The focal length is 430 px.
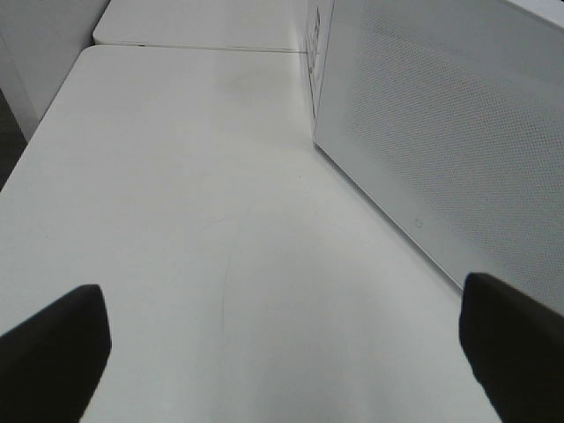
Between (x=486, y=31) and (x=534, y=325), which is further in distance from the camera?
(x=486, y=31)

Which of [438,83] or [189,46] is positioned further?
[189,46]

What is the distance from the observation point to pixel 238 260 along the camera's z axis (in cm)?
42.0

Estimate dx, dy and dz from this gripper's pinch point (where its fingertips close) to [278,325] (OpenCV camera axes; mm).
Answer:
(-1, 83, 256)

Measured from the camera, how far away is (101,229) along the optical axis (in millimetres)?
438

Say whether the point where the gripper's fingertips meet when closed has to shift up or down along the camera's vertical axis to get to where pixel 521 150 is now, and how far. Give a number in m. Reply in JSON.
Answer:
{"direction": "up", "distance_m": 0.061}

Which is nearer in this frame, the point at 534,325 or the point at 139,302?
the point at 534,325

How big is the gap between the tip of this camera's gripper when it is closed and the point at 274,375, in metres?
0.253

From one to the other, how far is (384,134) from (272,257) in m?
0.161

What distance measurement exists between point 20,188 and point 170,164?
0.157 metres

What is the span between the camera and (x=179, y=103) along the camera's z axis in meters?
0.589

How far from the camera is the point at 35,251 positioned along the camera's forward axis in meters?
0.415

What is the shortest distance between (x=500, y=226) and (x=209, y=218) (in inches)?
10.64

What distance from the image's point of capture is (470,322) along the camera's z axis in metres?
0.116

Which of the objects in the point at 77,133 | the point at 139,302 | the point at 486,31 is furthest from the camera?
the point at 77,133

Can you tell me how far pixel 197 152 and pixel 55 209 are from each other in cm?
16.4

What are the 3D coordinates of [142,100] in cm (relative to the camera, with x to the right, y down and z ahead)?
(-18.6, -12.4, 58.8)

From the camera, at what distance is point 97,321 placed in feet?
0.371

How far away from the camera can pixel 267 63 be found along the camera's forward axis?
672mm

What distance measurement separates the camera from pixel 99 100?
582 millimetres

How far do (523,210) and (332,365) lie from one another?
0.189m

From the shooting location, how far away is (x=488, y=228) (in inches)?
13.87

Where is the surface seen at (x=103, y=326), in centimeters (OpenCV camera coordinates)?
(-4.7, 3.6, 11.7)

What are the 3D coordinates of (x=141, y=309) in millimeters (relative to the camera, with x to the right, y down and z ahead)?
(-121, 102, 380)

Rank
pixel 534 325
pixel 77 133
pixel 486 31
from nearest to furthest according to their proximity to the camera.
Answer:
pixel 534 325 → pixel 486 31 → pixel 77 133

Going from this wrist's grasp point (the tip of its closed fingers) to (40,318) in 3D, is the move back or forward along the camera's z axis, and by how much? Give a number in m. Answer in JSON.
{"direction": "back", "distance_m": 0.024}

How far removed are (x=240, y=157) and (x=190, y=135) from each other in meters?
0.074
